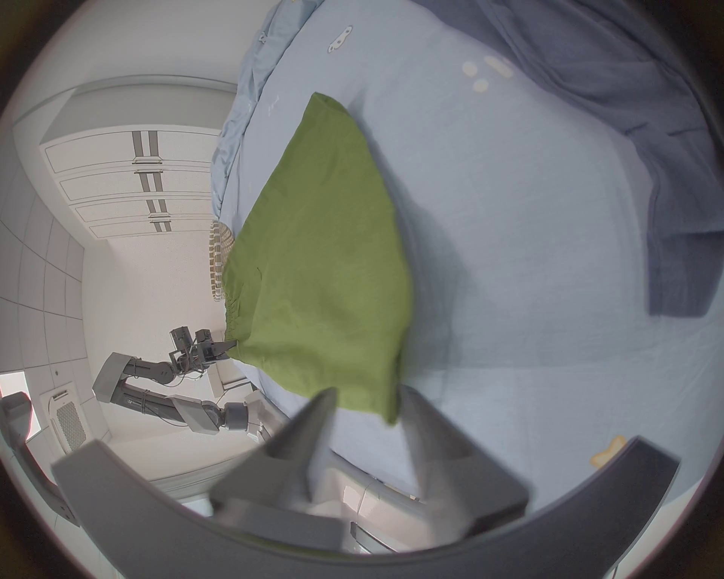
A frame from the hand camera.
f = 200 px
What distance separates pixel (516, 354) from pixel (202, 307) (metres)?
3.44 m
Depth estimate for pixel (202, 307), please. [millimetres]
2453 mm
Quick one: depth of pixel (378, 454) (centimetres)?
17 cm
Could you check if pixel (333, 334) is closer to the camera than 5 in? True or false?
false
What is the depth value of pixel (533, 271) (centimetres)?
7 cm
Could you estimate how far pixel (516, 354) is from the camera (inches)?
3 in
